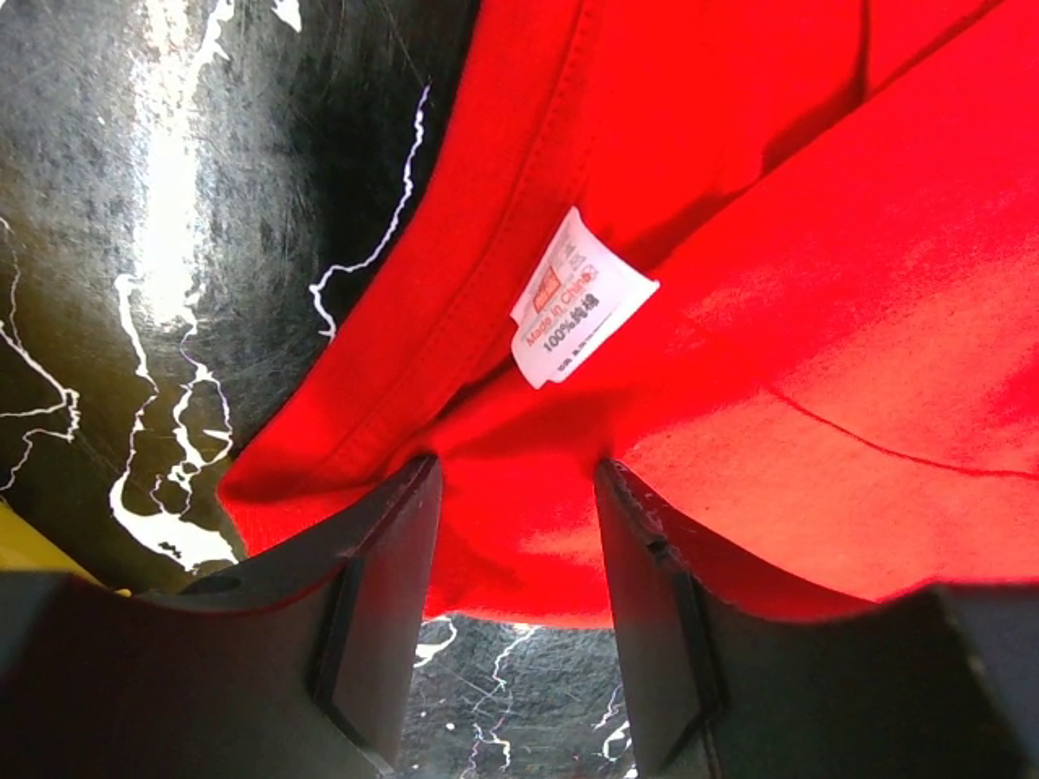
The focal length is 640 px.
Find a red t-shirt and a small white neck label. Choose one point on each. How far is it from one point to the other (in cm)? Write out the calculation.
Red t-shirt: pixel (817, 166), depth ~ 12.1 cm
Small white neck label: pixel (582, 292), depth ~ 11.7 cm
Offset across the image ~ 5.3 cm
Depth offset = 12.1 - 11.7 = 0.4 cm
Distance = sqrt(offset across the image**2 + depth offset**2) = sqrt(5.3**2 + 0.4**2) = 5.3 cm
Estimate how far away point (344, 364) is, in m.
0.131
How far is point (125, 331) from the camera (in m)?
0.118
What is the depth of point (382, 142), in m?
0.108
